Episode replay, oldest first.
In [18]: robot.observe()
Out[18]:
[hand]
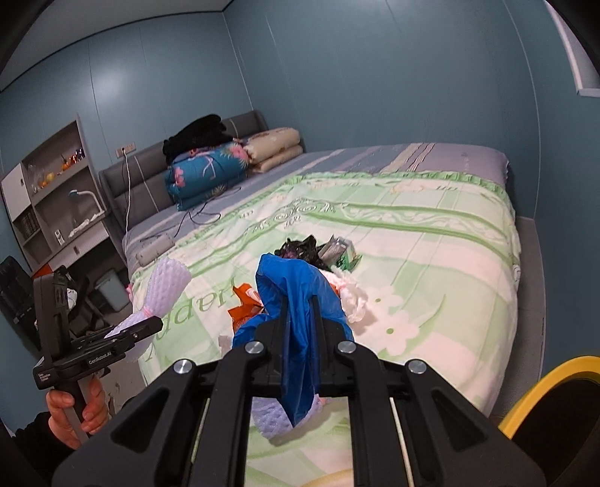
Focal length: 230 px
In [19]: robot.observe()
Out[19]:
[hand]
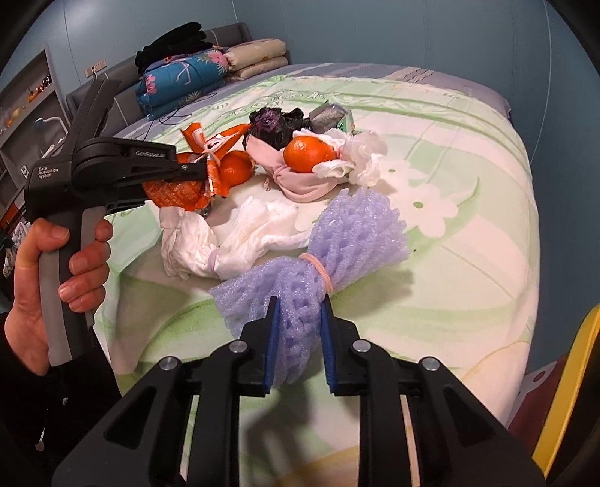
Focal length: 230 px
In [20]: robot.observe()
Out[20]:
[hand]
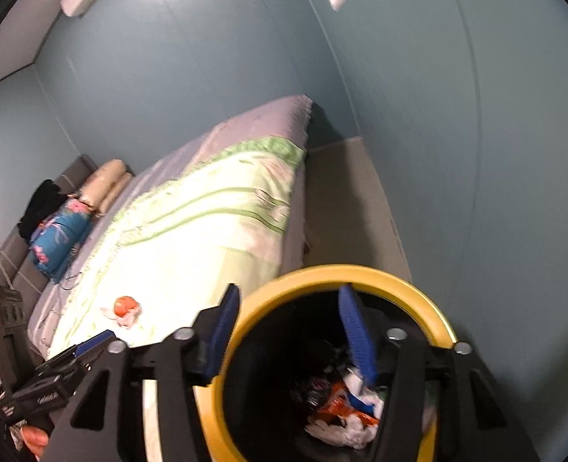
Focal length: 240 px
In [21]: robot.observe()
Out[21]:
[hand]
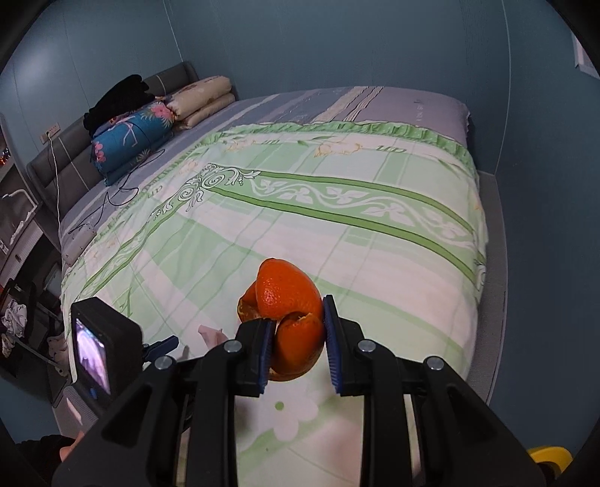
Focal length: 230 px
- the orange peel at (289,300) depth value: 0.103 meters
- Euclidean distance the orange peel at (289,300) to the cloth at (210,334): 0.173 meters
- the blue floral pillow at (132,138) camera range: 1.044 meters
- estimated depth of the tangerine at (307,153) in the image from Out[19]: 0.215 meters
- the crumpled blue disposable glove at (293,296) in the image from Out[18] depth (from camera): 0.117 meters
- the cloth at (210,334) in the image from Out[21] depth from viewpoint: 0.228 meters
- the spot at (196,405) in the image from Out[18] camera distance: 0.060 meters
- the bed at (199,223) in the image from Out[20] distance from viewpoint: 0.517 meters
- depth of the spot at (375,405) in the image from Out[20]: 0.285 meters
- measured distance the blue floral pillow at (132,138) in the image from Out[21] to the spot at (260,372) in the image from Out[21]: 1.587 meters
